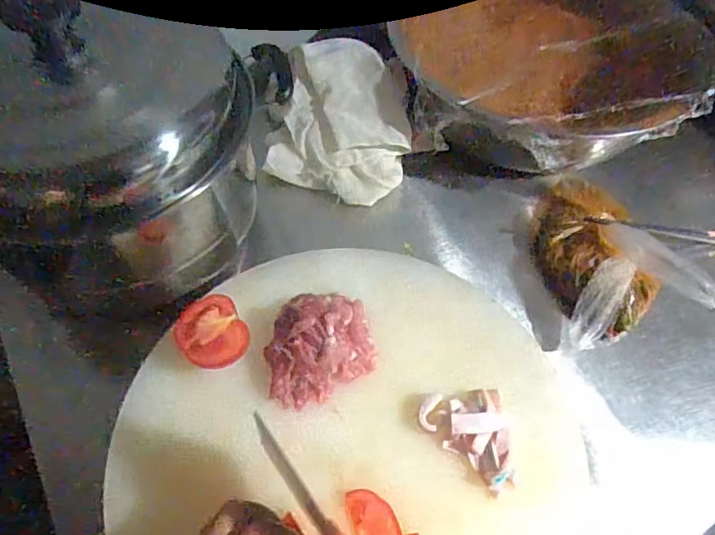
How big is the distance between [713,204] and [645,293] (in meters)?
0.339

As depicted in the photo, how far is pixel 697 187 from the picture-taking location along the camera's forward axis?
0.831m

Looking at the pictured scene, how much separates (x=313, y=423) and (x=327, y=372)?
0.155 feet

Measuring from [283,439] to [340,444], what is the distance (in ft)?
0.167

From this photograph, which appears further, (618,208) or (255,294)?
(618,208)

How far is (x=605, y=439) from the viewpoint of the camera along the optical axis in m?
0.562

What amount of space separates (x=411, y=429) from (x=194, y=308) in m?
0.231

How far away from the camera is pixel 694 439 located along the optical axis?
556 mm

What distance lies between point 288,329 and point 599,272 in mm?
337

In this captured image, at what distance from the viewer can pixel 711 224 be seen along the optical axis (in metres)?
0.839

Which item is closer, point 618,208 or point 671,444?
point 671,444

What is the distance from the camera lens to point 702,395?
579 mm

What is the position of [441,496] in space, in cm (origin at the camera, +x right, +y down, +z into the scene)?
(7.2, 19.7, 46.9)

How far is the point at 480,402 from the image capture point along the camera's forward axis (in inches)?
19.34

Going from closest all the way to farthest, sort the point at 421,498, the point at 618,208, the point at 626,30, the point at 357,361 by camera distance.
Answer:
the point at 421,498 < the point at 357,361 < the point at 618,208 < the point at 626,30

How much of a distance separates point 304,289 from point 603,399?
0.333m

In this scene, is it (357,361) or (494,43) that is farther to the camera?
(494,43)

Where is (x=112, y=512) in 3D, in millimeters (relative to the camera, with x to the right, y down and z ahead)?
(-200, 201, 446)

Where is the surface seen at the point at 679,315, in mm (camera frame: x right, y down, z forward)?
(362, 54, 614)

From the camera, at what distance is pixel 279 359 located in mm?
499

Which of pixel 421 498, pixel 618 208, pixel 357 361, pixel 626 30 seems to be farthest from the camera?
pixel 626 30

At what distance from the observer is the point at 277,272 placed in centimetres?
56.8

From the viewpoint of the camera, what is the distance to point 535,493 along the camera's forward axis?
471 millimetres
